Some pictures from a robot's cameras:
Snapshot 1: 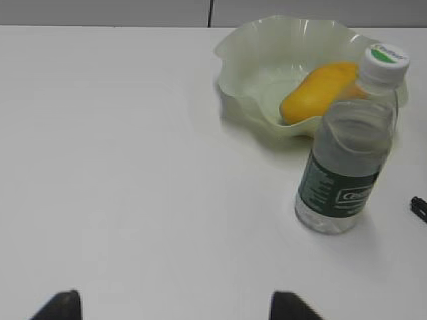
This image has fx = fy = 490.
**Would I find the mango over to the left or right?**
right

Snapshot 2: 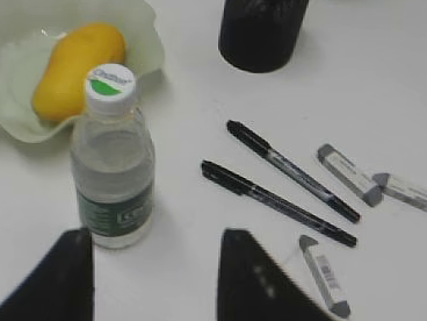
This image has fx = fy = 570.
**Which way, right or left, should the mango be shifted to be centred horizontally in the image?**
right

